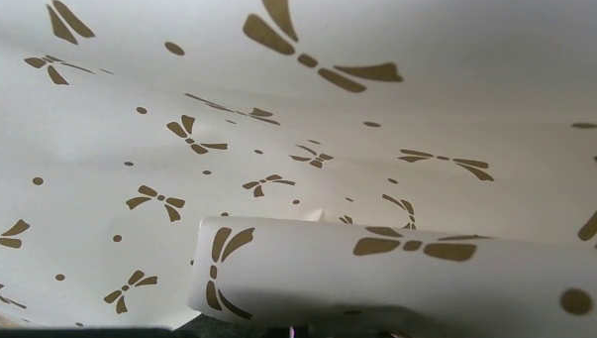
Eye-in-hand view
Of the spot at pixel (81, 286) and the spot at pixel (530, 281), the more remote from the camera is the spot at pixel (81, 286).
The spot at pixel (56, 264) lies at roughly twenty-one centimetres from the camera.
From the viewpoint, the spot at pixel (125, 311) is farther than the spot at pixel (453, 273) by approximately thirteen centimetres.
